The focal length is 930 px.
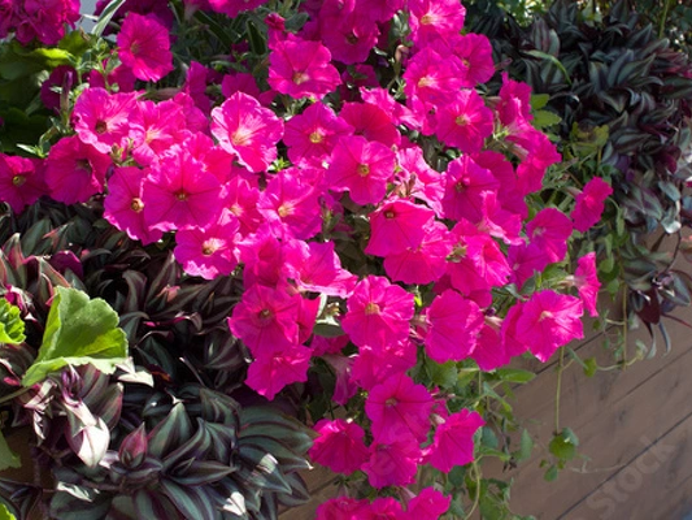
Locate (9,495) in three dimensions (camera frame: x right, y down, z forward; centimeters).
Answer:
(-33, 23, 89)

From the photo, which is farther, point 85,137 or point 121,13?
point 121,13

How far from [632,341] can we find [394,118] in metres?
0.94

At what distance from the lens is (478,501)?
1.49 metres

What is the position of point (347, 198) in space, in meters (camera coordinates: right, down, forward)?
(0.00, -0.08, 1.14)

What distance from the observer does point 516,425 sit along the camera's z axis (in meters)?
1.52

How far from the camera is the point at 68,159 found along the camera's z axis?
1081mm

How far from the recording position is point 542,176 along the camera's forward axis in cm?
133

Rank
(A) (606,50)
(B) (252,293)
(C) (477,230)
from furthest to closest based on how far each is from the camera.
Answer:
1. (A) (606,50)
2. (C) (477,230)
3. (B) (252,293)

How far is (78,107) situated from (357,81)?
0.46 m

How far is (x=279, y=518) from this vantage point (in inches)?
47.2

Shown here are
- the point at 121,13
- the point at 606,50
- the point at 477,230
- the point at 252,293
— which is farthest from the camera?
the point at 606,50

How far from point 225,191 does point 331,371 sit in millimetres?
264

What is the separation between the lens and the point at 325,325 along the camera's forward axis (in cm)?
102

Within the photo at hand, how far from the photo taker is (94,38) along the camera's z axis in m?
1.28

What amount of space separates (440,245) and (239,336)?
0.27m

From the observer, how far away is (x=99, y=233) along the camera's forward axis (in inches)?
44.2

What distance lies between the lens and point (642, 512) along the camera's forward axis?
2.22 metres

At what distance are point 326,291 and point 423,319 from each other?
157 mm

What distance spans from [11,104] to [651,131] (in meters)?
1.14

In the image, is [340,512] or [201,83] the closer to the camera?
[340,512]

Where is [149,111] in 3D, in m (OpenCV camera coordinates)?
(-0.23, -0.17, 1.08)

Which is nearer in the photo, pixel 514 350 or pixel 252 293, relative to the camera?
pixel 252 293
